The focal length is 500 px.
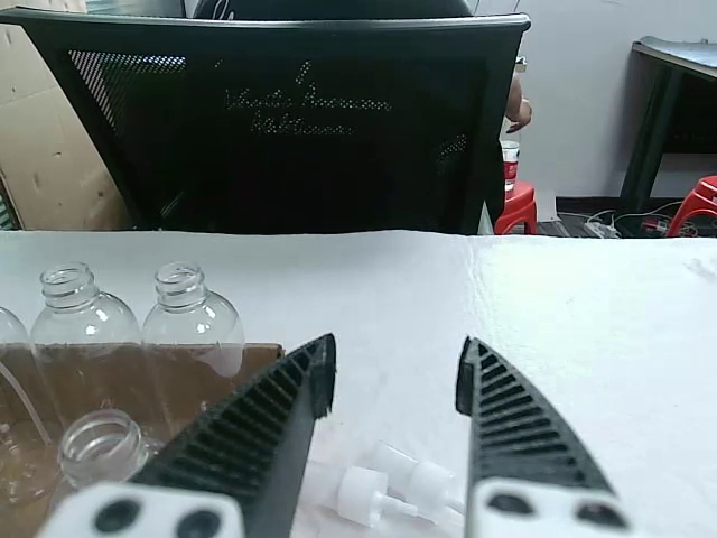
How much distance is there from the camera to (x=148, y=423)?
0.264 m

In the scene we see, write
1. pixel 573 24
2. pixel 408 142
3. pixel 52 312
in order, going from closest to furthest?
pixel 52 312 < pixel 408 142 < pixel 573 24

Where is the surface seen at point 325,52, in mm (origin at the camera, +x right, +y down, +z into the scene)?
(-41, -210, 490)

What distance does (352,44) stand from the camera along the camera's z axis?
48.4 cm

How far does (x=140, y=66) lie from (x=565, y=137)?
1.895 meters

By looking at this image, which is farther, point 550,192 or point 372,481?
point 550,192

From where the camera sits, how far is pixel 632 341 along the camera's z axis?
0.361 metres

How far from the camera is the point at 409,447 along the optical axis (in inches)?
11.16

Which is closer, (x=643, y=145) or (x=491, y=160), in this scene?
(x=491, y=160)

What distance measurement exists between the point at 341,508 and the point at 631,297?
0.946 feet

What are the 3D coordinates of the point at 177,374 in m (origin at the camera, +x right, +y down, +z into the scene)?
(-0.090, 0.050, 0.239)

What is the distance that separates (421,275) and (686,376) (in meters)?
0.203

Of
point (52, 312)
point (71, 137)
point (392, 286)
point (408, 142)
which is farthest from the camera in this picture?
point (71, 137)

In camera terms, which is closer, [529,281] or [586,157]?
[529,281]

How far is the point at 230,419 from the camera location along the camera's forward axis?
0.328ft

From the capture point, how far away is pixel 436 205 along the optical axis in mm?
643

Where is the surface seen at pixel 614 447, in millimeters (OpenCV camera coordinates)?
(137, 99, 282)

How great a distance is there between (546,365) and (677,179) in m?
2.115

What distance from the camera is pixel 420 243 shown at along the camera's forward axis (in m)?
0.481

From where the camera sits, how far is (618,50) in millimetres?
1906

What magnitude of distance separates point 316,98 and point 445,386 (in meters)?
0.363

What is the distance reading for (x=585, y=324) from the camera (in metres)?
0.377

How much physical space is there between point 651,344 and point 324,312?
0.237 meters
